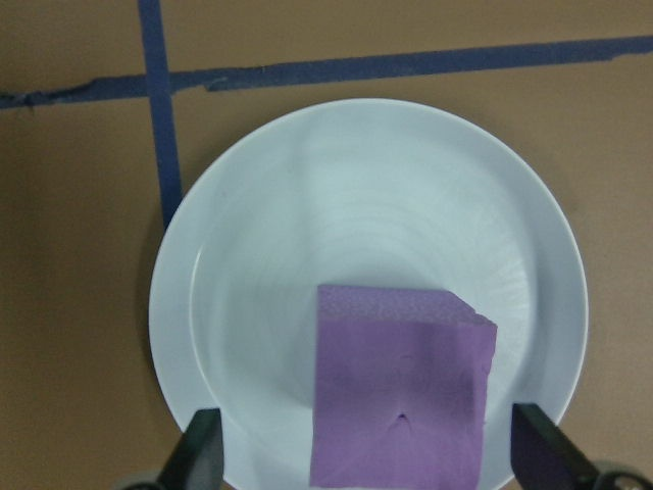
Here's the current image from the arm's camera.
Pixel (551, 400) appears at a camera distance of 230 mm.
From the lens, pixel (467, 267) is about 230 mm away.
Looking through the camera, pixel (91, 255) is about 229 mm away.
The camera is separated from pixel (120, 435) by 237 mm.
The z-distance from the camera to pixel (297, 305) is 230 mm.
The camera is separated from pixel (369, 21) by 225 mm.
